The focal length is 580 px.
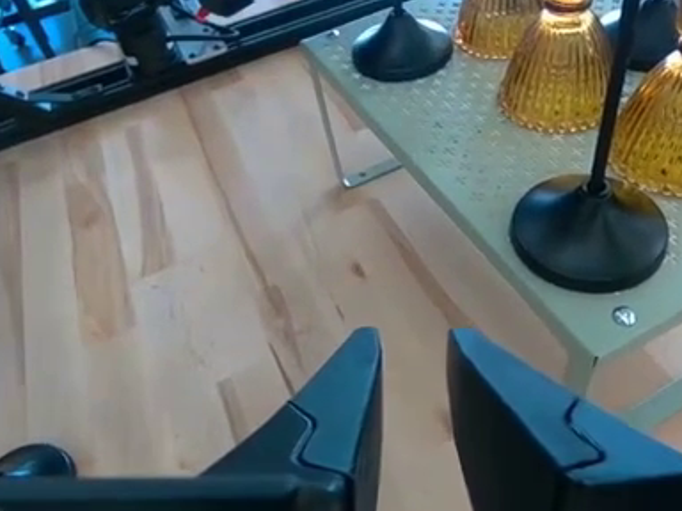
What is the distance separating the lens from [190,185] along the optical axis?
56.2cm

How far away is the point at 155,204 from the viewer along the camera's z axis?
550 mm

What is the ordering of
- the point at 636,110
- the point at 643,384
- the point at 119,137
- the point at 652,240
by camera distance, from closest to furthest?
1. the point at 652,240
2. the point at 636,110
3. the point at 643,384
4. the point at 119,137

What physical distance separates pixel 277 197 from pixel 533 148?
27.2 cm

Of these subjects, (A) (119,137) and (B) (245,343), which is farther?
(A) (119,137)

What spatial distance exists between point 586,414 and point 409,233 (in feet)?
1.320

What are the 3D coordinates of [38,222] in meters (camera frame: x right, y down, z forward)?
(-0.288, -0.031, 0.564)

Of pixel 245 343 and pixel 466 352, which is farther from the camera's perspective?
pixel 245 343

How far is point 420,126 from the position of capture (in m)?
0.338

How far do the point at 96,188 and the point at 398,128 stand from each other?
367mm

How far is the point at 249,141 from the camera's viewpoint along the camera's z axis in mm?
593

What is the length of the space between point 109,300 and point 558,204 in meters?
0.368

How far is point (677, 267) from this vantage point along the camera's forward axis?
0.242 metres

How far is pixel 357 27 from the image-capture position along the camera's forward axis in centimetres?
43.1

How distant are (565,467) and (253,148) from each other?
55.3 cm

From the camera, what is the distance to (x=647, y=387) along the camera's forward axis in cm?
34.8

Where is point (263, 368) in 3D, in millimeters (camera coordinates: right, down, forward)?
(-54, 79, 409)

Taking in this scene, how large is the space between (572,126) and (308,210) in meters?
0.255

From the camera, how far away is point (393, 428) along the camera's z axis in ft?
1.184

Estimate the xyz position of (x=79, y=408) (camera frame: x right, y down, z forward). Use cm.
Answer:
(-18.3, 10.8, 41.2)

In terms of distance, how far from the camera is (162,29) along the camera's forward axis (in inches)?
26.03

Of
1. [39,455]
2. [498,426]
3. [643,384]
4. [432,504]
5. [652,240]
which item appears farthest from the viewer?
[39,455]

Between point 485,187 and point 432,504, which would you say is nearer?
point 485,187
